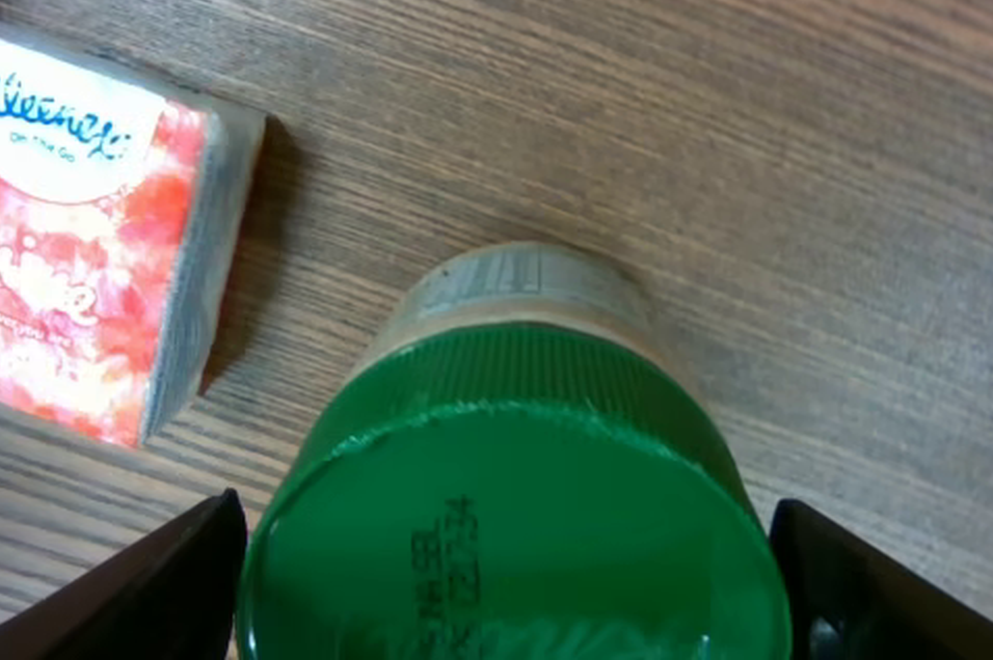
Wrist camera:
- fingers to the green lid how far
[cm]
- About 2.2 cm
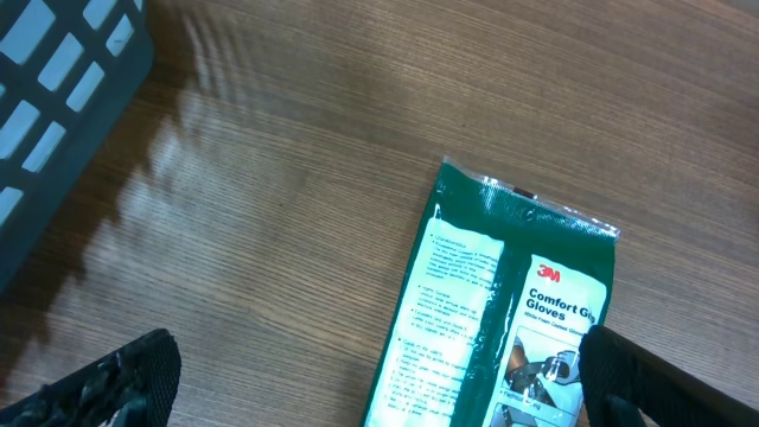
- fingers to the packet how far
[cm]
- About 16.7 cm
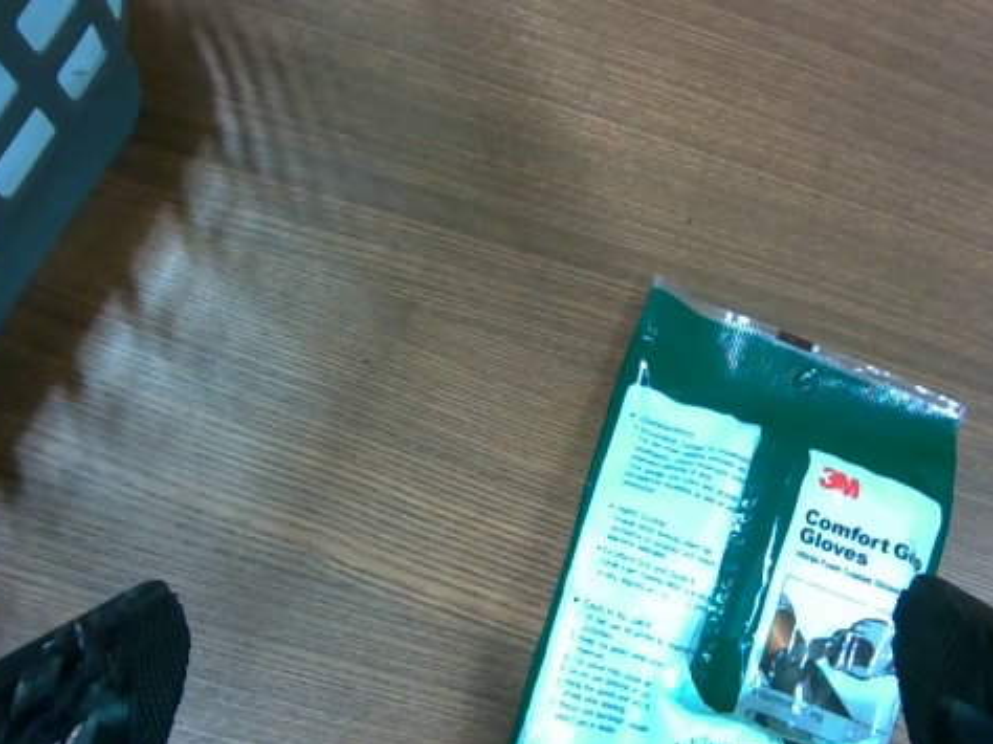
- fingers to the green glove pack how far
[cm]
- About 16.5 cm
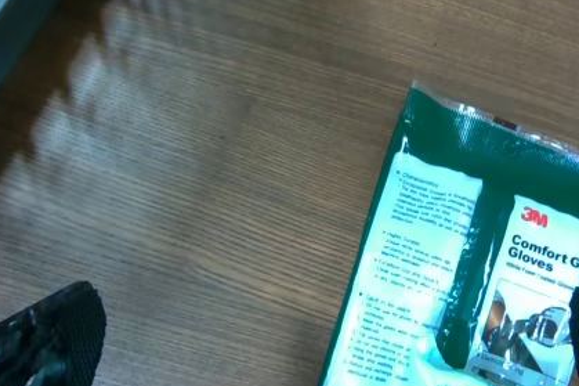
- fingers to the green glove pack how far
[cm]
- About 16.5 cm
